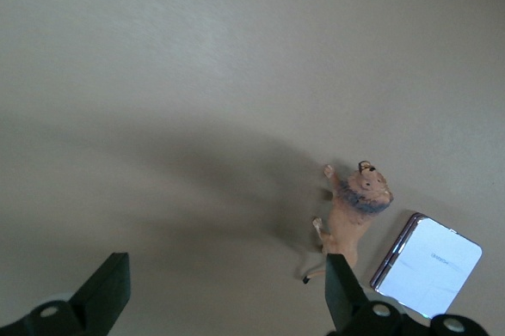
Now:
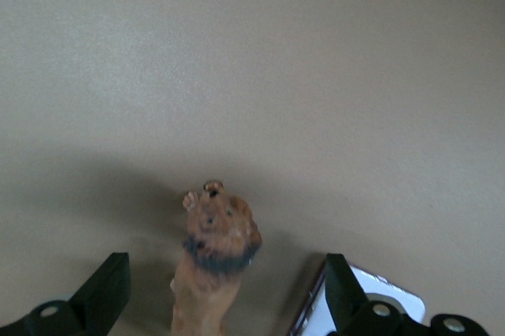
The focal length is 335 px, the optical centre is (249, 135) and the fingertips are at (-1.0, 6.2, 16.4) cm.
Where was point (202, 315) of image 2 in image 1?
[350, 239]
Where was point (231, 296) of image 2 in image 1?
[365, 229]
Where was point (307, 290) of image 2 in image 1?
[398, 235]
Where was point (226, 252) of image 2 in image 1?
[380, 201]
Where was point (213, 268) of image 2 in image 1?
[366, 211]
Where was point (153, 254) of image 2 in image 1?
[295, 203]
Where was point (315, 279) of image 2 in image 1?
[404, 228]
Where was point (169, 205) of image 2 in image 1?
[314, 172]
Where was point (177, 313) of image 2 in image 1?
[330, 237]
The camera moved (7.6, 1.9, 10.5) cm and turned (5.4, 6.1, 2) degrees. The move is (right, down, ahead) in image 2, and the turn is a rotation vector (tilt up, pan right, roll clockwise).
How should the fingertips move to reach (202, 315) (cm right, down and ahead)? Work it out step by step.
Same point in image 1: (350, 239)
Lens distortion: small
Corrected for the turn = (350, 239) rotated by (-5.4, -6.1, -2) degrees = (319, 268)
Shift in x = 319 − 202 = 117 px
Pixels from centre = 319 − 249 = 70 px
Depth = (focal length × move right − pixels from centre × move ahead) ÷ shift = (335 × 7.6 − 70 × 10.5) ÷ 117 = (2546 − 735) ÷ 117 = 1811 ÷ 117 = 15.5 cm
Right of the camera = (x − centre x) × depth ÷ focal length = (202 − 249) × 15.5 ÷ 335 = -2.2 cm
Down from the camera = (y − centre y) × depth ÷ focal length = (315 − 135) × 15.5 ÷ 335 = 8.3 cm
From the fingertips = (right, down, depth) − fingertips = (-2.2, 8.3, 15.5) − (-1.0, 6.2, 16.4) = (-1.2, 2.1, -0.9) cm
Between the fingers? no
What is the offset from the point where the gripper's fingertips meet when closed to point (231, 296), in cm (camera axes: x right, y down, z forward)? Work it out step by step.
Same point in image 1: (365, 229)
Lens distortion: small
Corrected for the turn = (365, 229) rotated by (-5.4, -6.1, -2) degrees = (333, 257)
Shift in x = 333 − 231 = 102 px
Pixels from centre = 333 − 249 = 84 px
Depth = (focal length × move right − pixels from centre × move ahead) ÷ shift = (335 × 7.6 − 84 × 10.5) ÷ 102 = (2546 − 882) ÷ 102 = 1664 ÷ 102 = 16.3 cm
Right of the camera = (x − centre x) × depth ÷ focal length = (231 − 249) × 16.3 ÷ 335 = -0.9 cm
Down from the camera = (y − centre y) × depth ÷ focal length = (296 − 135) × 16.3 ÷ 335 = 7.8 cm
From the fingertips = (right, down, depth) − fingertips = (-0.9, 7.8, 16.3) − (-1.0, 6.2, 16.4) = (0.1, 1.6, -0.1) cm
Between the fingers? maybe
